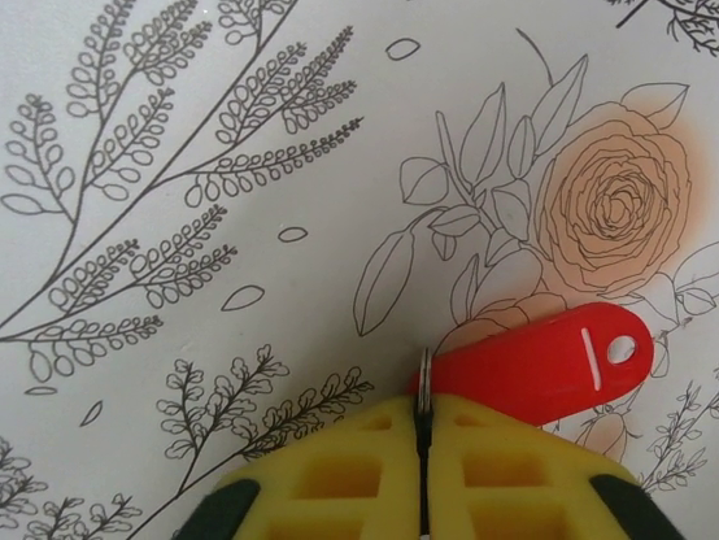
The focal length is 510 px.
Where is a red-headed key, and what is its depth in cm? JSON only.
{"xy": [543, 371], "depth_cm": 9.5}
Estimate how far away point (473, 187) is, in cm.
9.1
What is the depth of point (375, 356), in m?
0.093
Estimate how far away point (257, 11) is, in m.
0.073
